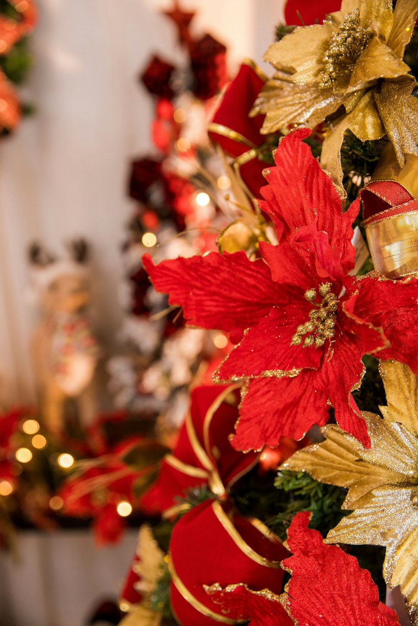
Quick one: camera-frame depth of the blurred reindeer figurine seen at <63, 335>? about 1352 mm
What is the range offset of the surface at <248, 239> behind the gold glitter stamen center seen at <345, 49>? about 74 mm
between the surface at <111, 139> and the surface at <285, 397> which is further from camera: the surface at <111, 139>
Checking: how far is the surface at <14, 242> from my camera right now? about 1509 mm
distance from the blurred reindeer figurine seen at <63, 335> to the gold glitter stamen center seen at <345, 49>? about 1042 mm
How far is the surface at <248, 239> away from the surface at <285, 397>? about 135 mm
